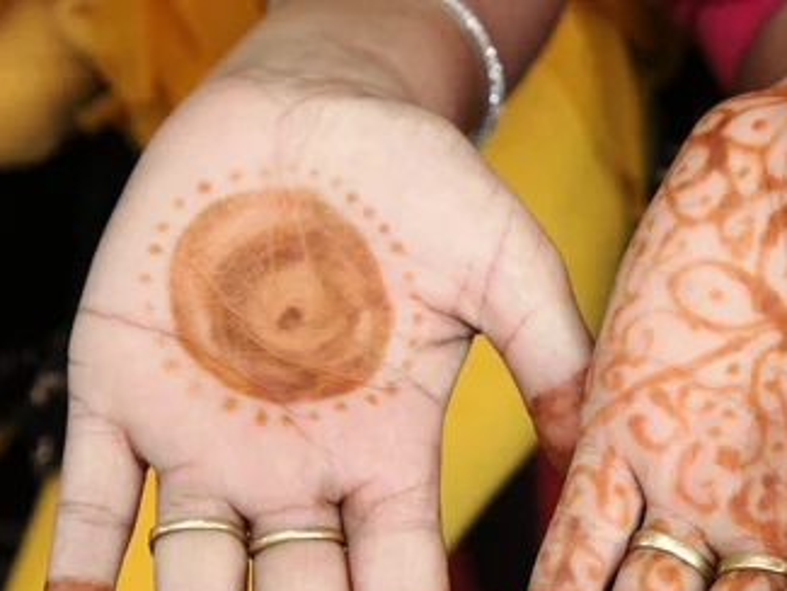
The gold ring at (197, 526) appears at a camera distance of 34cm.
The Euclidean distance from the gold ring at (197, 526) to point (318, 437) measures 3cm.
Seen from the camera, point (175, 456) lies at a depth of 35cm.
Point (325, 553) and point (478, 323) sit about 6cm from each other.
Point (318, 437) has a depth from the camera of 35cm.
